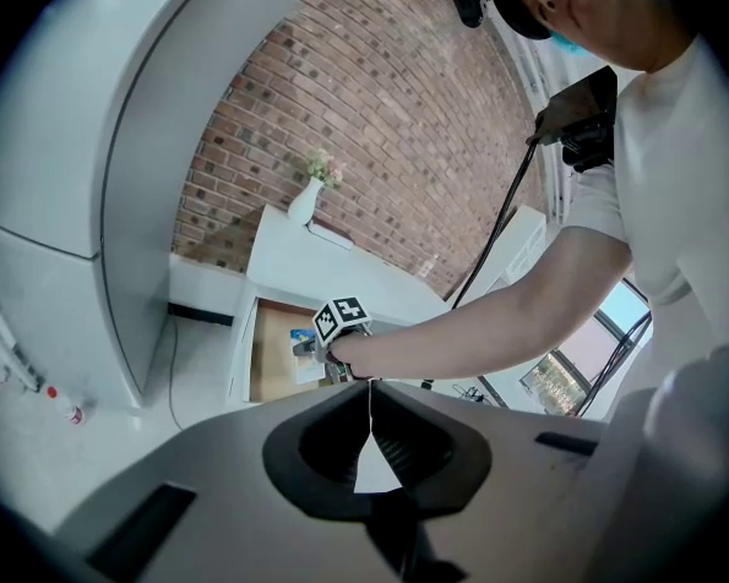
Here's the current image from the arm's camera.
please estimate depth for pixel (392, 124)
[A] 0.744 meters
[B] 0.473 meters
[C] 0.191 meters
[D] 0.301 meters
A
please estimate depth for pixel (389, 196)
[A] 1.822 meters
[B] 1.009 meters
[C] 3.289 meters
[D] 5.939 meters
B
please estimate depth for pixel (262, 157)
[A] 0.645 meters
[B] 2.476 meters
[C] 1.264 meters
A
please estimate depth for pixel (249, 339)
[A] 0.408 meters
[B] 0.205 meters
A
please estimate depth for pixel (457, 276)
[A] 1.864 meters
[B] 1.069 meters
A
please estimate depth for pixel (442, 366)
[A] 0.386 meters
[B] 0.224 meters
B
